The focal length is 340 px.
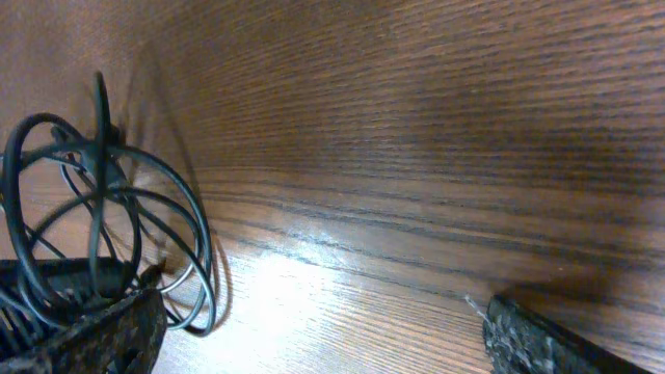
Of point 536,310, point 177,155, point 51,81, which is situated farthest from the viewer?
point 51,81

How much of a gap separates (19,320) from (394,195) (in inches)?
7.40

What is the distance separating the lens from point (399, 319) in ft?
0.387

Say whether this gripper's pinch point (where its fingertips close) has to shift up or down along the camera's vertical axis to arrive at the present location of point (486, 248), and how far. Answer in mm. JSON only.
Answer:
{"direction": "up", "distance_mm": 17}

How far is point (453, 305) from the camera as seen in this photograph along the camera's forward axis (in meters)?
0.104

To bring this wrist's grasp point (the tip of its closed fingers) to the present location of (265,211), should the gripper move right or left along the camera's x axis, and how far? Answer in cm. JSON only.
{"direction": "left", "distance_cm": 2.7}

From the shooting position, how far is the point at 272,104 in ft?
0.415

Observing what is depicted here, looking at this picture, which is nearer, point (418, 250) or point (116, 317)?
point (116, 317)

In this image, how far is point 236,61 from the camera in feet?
0.432

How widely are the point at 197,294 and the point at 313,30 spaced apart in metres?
0.166

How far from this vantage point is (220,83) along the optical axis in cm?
14.0

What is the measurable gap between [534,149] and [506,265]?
3.3cm

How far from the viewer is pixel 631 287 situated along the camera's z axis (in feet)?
0.251

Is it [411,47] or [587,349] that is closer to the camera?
[587,349]

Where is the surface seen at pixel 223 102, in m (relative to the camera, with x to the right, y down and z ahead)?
(-0.045, -0.035, 0.142)

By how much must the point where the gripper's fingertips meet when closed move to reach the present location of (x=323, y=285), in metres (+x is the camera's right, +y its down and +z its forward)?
(-0.002, 0.005, 0.041)

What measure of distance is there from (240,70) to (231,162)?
0.041 metres

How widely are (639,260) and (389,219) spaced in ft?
0.201

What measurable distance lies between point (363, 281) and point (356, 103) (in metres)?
0.063

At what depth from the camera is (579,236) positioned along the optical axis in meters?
0.080

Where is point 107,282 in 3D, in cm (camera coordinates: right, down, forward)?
(-12.4, 5.4, 18.7)

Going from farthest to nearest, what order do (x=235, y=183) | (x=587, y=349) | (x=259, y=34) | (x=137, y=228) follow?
(x=137, y=228), (x=235, y=183), (x=259, y=34), (x=587, y=349)

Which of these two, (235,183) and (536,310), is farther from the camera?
(235,183)

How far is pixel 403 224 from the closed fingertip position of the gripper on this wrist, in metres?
0.035

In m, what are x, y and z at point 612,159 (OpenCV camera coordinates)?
(0.061, -0.006, 0.072)

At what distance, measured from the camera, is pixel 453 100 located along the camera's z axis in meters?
0.088

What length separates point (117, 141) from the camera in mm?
209
